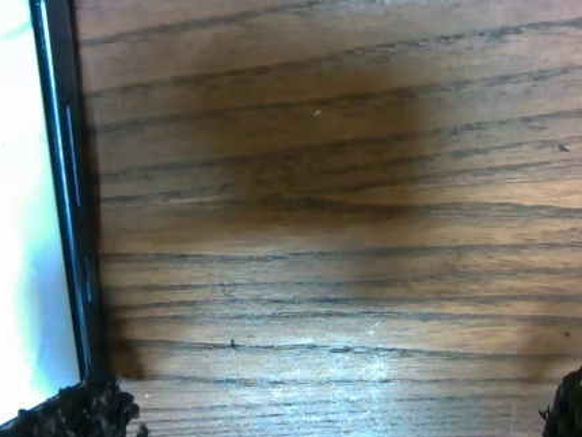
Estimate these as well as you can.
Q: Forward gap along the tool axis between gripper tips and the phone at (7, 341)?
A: 1.2 centimeters along the approach axis.
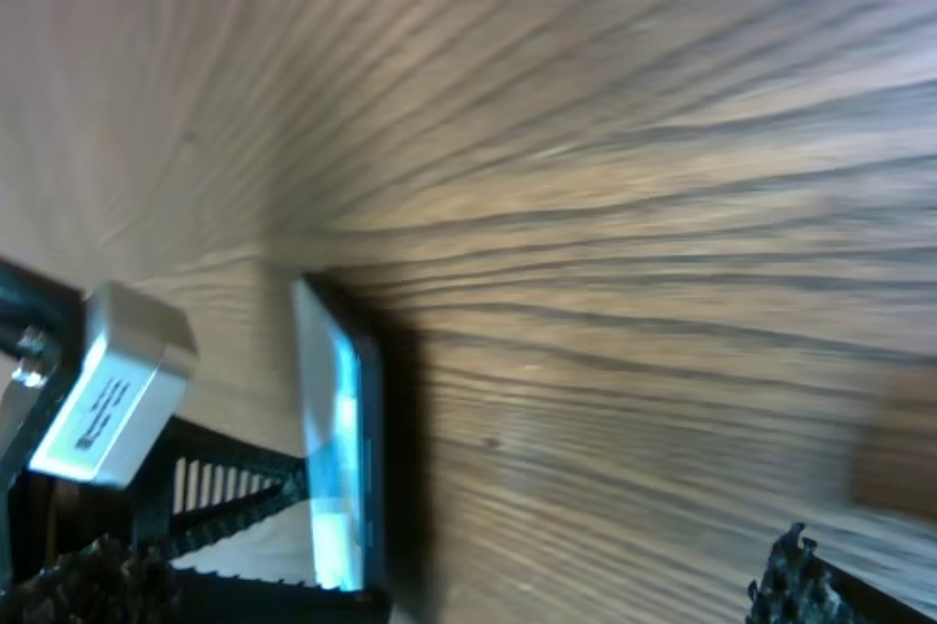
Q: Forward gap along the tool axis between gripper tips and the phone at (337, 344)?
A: 11.4 centimeters along the approach axis.
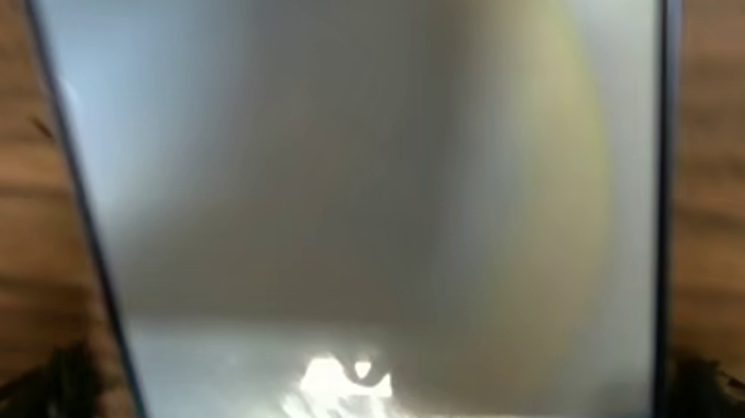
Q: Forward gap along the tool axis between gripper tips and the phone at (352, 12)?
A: 1.0 centimeters along the approach axis.
